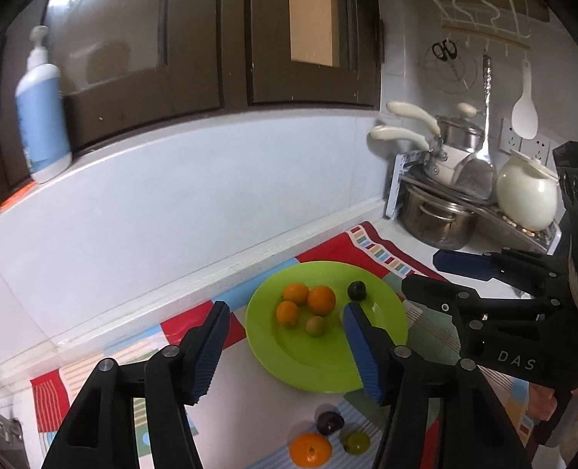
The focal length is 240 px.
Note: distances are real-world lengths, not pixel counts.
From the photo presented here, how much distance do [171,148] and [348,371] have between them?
0.32m

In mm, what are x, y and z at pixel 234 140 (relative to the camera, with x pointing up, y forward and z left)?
(114, 263, 65)

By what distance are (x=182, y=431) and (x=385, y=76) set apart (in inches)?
25.37

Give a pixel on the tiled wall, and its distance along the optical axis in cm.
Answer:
(174,200), 24.9 cm

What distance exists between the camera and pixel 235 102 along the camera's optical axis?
299 millimetres

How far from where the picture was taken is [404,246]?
455 millimetres

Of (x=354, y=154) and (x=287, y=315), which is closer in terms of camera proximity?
(x=287, y=315)

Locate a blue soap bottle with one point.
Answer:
[42,116]

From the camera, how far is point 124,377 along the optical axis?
57 mm

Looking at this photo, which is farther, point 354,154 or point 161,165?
point 354,154

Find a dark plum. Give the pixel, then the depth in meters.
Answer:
[356, 291], 0.320 meters

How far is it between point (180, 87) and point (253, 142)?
131mm

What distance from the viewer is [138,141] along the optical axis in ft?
0.68

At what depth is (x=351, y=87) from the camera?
16.30 inches

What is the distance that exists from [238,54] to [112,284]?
35.8 cm

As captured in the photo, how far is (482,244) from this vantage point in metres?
0.46

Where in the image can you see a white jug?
(527, 197)

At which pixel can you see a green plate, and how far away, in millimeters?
[328, 373], 231 millimeters

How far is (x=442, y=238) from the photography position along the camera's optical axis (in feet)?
1.40

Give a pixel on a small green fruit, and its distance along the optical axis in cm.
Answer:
[355,442], 15.2 cm

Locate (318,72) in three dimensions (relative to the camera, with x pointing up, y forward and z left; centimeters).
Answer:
(29.5, 35.4, -5.4)

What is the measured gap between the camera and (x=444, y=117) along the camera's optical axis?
0.37 m

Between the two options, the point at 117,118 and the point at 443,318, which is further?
the point at 443,318
